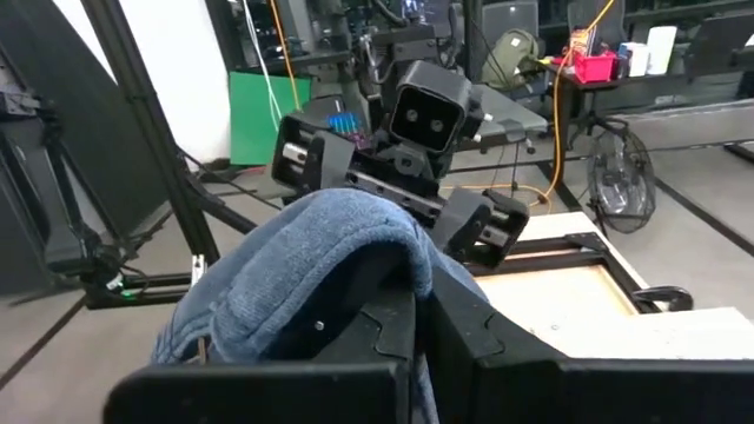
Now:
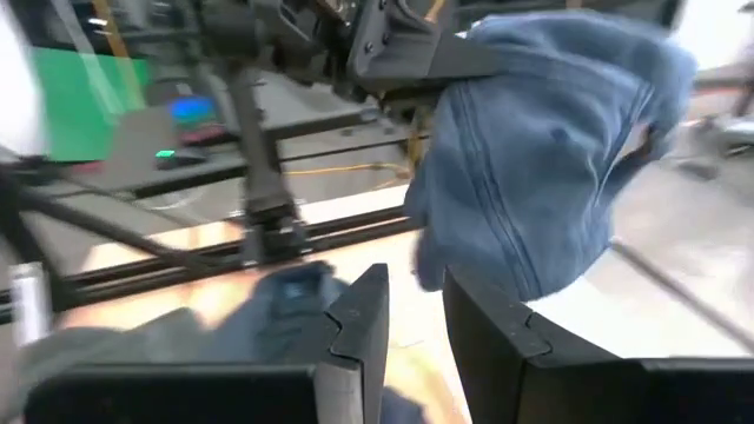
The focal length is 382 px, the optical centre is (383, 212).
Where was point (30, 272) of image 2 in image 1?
[200, 262]
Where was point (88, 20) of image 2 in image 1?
[272, 48]
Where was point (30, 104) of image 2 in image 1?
[224, 117]
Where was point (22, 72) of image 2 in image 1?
[223, 92]
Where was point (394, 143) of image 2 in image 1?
[534, 163]
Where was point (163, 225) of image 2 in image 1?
hidden
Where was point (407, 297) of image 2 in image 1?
hidden
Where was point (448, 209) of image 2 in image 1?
moved
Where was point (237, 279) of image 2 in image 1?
hidden
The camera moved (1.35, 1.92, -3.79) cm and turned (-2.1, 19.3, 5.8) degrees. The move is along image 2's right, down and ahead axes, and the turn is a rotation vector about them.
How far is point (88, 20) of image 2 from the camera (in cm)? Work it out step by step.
Same point in image 1: (272, 48)
Lens distortion: small
With the camera's turn undone = (272, 48) rotated by (2.1, -19.3, -5.8) degrees = (85, 20)
Disparity in x = 85 − 88 = -3 px, too small to triangulate
Depth ≈ 291.0 cm
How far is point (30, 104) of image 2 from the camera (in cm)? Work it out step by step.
Same point in image 1: (224, 117)
Lens distortion: small
With the camera's turn undone = (224, 117) rotated by (2.1, -19.3, -5.8) degrees = (24, 105)
Disparity in x = 24 − 30 = -6 px, too small to triangulate
Depth ≈ 295.5 cm
